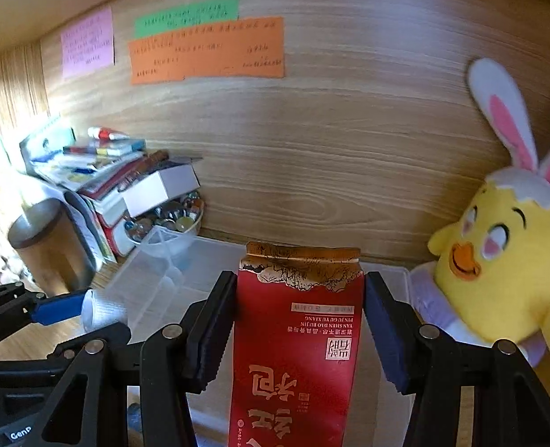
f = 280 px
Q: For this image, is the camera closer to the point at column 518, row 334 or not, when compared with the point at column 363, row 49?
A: yes
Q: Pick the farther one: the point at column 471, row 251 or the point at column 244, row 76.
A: the point at column 244, row 76
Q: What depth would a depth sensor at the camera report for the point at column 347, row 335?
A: 10.5 centimetres
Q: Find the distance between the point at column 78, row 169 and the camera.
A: 27.1 centimetres
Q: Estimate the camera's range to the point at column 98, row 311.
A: 16.0 centimetres
